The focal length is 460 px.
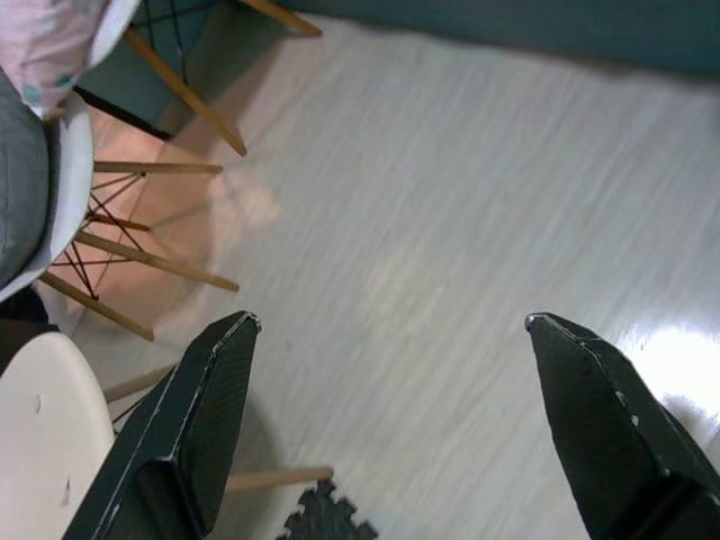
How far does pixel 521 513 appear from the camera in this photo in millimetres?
640

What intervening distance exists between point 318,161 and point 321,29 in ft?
1.193

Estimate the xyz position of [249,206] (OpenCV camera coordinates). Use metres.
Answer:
(-0.292, -0.161, 1.159)

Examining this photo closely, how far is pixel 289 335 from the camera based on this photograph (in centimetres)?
97.6

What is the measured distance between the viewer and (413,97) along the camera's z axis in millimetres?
914

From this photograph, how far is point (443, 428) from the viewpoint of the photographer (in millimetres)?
733

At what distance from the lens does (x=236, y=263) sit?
3.751 ft

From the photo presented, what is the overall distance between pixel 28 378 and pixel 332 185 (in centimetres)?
64.6

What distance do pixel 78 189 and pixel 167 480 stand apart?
38.12 inches

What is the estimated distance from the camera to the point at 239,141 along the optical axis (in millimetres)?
1218

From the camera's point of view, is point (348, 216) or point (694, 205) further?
point (348, 216)

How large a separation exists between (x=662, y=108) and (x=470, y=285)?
372 mm

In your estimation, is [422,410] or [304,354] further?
[304,354]

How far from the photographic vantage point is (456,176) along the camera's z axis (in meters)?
0.820

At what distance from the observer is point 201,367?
0.264 feet

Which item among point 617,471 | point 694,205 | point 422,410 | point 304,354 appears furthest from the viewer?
point 304,354

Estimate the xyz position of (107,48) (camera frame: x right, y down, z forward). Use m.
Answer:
(-0.486, -0.418, 0.859)

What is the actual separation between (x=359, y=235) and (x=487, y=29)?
44.3 centimetres

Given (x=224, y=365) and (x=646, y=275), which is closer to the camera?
(x=224, y=365)

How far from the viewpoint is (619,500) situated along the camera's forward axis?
7.3 centimetres

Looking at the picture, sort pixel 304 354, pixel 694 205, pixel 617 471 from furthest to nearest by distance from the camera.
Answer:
1. pixel 304 354
2. pixel 694 205
3. pixel 617 471

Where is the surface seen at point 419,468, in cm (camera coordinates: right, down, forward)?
(8.8, 32.2, 74.4)

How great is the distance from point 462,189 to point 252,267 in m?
0.547
